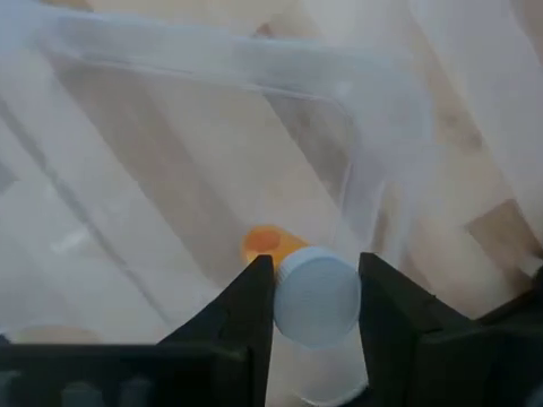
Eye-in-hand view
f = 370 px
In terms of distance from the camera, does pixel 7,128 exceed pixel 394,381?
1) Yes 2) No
1)

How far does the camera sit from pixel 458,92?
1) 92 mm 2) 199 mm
2)

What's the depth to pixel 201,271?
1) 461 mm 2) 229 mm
2)

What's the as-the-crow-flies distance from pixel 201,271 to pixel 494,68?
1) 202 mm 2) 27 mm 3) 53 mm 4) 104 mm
1)

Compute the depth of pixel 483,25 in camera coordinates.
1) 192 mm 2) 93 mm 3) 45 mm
1)

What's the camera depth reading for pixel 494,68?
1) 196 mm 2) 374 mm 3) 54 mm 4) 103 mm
1)

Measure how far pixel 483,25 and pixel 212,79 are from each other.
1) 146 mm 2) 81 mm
1)

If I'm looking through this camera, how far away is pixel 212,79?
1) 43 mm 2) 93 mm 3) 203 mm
3)

